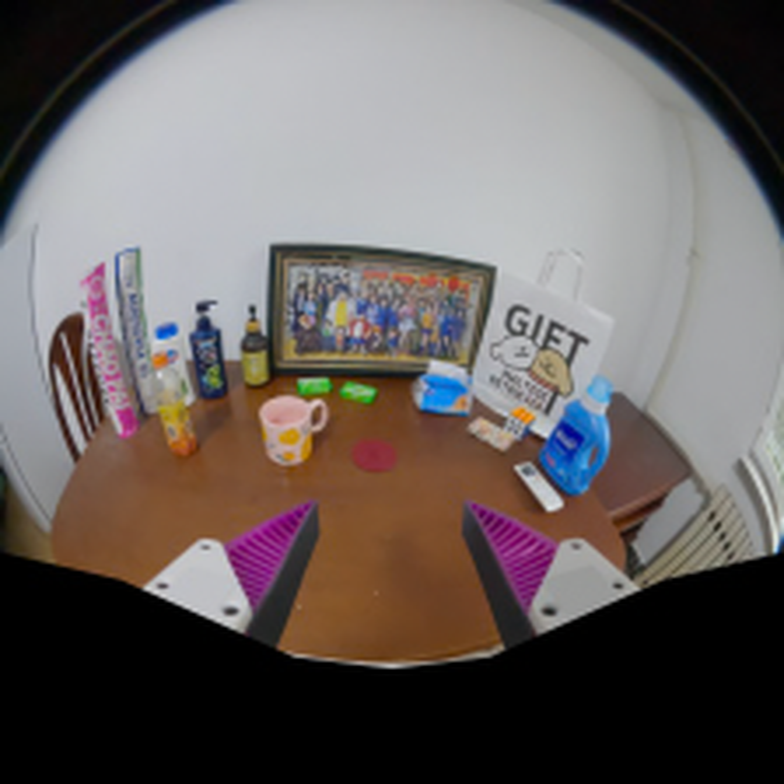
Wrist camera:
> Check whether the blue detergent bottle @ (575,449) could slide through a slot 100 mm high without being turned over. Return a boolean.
false
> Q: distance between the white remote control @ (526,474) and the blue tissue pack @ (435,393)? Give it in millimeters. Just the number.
289
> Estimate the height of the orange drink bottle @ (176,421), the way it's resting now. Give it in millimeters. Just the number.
208
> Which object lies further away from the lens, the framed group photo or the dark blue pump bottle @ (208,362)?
framed group photo
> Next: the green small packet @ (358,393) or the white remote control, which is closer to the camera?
white remote control
